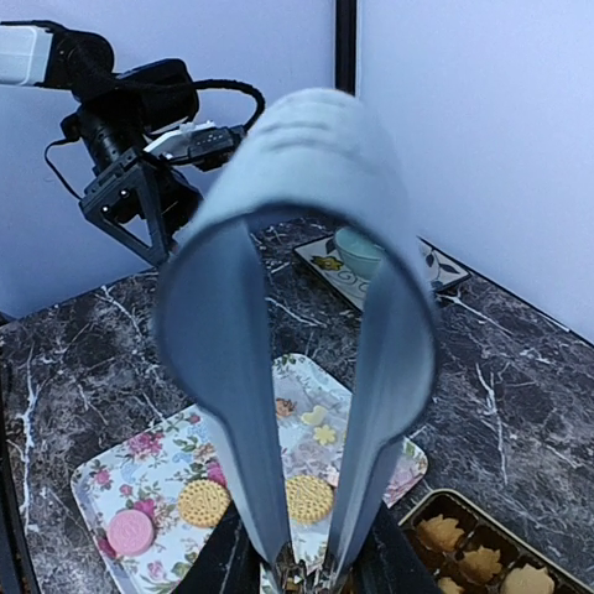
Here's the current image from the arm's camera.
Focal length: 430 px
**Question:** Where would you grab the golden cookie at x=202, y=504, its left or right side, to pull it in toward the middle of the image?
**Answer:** Right

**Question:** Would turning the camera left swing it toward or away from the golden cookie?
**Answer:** Toward

